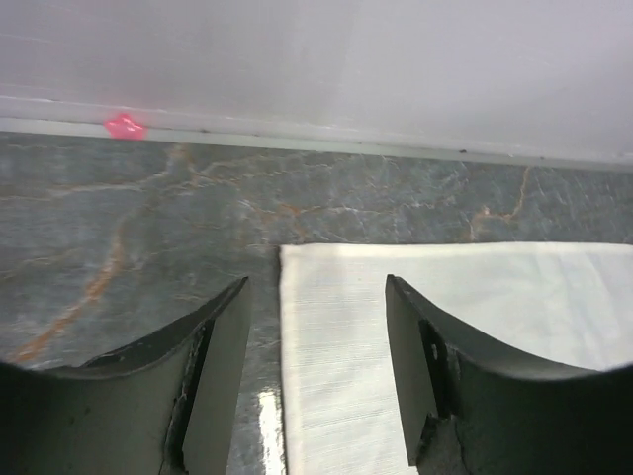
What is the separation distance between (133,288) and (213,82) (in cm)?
11.3

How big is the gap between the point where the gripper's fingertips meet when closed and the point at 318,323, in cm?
9.8

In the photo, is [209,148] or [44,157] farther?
[209,148]

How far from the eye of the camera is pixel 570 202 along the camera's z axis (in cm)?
37.0

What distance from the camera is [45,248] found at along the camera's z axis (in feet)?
0.616

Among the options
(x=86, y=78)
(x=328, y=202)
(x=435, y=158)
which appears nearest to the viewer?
(x=86, y=78)

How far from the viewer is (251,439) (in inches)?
8.39

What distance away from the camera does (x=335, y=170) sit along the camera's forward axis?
10.41 inches

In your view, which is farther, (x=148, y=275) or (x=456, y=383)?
(x=148, y=275)

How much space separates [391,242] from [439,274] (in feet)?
0.154

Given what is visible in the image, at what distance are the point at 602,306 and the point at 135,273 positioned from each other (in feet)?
1.319

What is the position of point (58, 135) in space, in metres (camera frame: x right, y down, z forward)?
(-0.136, -0.054, 0.198)

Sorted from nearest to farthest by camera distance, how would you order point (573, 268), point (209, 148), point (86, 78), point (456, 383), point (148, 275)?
1. point (456, 383)
2. point (86, 78)
3. point (148, 275)
4. point (209, 148)
5. point (573, 268)

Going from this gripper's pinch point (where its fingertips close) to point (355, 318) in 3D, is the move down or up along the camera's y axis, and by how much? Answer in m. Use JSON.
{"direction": "down", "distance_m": 0.032}

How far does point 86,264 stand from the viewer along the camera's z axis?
0.194 metres

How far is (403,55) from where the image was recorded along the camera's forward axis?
0.188 metres

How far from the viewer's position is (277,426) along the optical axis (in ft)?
0.722

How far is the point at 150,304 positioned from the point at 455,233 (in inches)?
8.67

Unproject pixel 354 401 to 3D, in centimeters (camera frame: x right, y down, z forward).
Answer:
(2.0, 10.1, 24.2)

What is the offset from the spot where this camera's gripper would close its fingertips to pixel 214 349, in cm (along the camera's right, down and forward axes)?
(-2.5, 0.8, -5.5)

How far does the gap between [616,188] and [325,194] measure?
0.346 metres

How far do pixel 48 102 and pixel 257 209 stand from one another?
11.8cm

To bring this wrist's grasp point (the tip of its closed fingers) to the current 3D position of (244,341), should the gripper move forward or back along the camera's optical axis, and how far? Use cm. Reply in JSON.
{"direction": "back", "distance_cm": 1.9}

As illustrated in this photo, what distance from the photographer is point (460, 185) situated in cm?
31.2

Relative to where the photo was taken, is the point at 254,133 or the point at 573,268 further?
the point at 573,268

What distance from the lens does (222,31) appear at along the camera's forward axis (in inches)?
6.19

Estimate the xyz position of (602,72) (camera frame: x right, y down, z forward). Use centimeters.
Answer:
(16.6, -9.9, 22.7)
